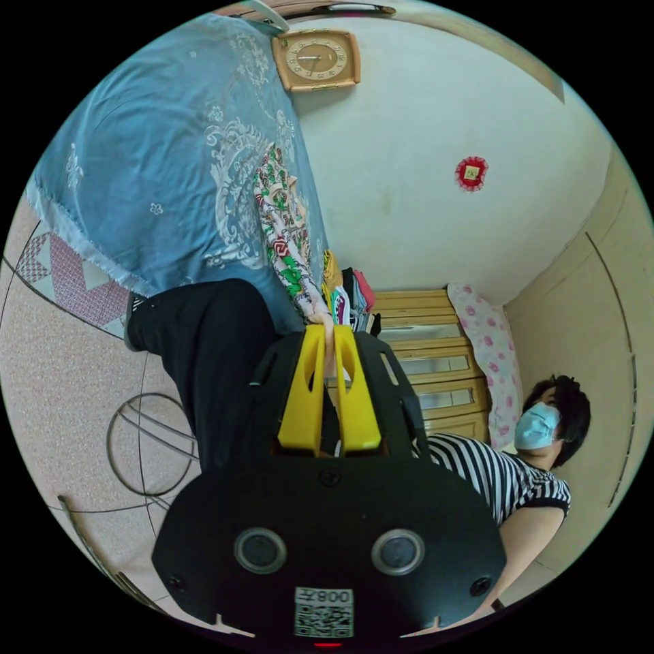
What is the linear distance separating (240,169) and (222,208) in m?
0.15

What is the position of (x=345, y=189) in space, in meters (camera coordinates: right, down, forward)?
(0.115, -1.041, 1.172)

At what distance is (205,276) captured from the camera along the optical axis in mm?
389

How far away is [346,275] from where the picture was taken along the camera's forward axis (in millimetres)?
1836

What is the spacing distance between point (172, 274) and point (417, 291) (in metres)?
2.54

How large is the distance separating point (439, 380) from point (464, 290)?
4.128 ft

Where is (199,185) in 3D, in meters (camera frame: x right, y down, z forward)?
(-0.215, -0.241, 0.216)

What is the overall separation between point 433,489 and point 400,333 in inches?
91.00

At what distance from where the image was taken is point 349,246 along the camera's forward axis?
68.49 inches

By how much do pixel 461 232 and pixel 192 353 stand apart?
2128 mm

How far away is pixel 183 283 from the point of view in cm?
41.3

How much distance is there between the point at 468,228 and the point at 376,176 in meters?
1.03

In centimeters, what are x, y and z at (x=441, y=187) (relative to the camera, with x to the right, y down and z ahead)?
(85.0, -109.1, 104.7)

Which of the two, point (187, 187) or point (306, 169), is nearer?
point (187, 187)

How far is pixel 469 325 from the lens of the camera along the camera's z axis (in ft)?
6.56

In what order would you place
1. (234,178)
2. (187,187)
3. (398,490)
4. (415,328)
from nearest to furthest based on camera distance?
1. (398,490)
2. (187,187)
3. (234,178)
4. (415,328)

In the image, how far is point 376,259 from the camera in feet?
6.23

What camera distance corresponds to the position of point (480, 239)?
4.714ft

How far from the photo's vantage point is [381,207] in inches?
51.56

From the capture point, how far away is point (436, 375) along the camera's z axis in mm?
1965

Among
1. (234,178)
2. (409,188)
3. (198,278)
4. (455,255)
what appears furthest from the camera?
(455,255)

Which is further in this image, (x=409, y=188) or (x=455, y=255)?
(x=455, y=255)

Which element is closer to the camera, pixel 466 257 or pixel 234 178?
pixel 234 178
